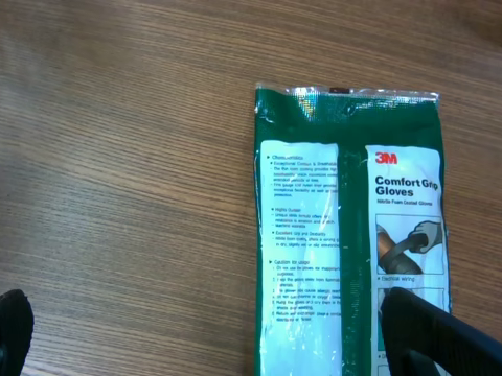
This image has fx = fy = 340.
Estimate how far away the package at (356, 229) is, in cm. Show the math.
Actual span: about 12.7 cm
Edges: (260, 230), (445, 229)
Span in the image = sqrt((445 - 260)^2 + (230 - 229)^2) = 185 px
Depth = focal length * actual span / span in the image = 340 * 12.7 / 185 = 23.3 cm
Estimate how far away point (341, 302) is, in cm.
21.4
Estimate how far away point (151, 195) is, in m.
0.234
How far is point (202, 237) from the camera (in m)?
0.232
